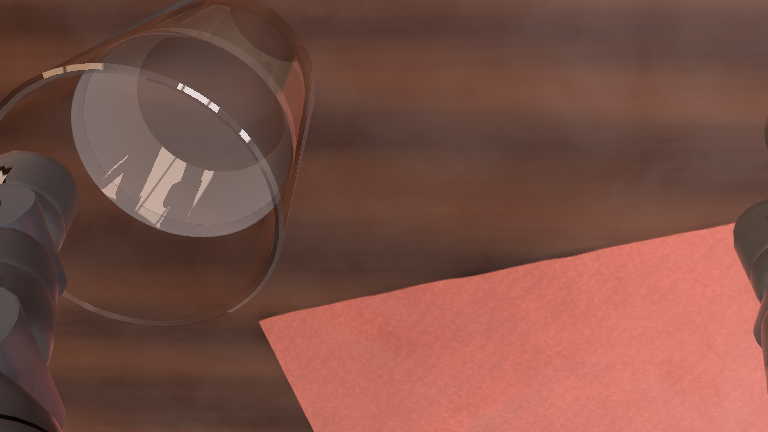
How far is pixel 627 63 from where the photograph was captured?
22.9 centimetres

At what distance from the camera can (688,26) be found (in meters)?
0.221

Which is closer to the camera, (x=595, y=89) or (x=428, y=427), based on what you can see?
(x=595, y=89)

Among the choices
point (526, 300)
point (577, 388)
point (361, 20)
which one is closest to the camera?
point (361, 20)

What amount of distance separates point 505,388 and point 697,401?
9.2 cm

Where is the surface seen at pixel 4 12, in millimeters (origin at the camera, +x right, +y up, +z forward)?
(-135, 72, 229)

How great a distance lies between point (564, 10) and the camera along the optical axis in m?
0.220

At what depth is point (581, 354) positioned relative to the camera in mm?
298

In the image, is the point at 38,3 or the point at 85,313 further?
the point at 85,313

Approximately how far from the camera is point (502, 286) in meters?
0.280

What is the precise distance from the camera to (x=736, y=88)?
23.1cm

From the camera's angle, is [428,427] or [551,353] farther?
[428,427]

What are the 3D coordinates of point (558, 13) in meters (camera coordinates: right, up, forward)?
(0.060, 0.069, 0.221)

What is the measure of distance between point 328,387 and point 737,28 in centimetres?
23.2

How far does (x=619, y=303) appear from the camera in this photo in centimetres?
28.3

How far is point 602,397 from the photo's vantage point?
12.32 inches

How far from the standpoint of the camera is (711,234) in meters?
0.262

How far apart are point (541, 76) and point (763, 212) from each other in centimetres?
12.0

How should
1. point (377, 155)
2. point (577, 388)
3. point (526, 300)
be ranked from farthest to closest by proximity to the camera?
point (577, 388) → point (526, 300) → point (377, 155)

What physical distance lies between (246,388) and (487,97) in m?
0.188

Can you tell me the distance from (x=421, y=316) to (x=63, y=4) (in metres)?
0.189

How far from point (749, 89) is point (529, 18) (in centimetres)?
8.5

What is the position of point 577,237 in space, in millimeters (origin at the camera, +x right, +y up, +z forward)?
(80, -9, 267)
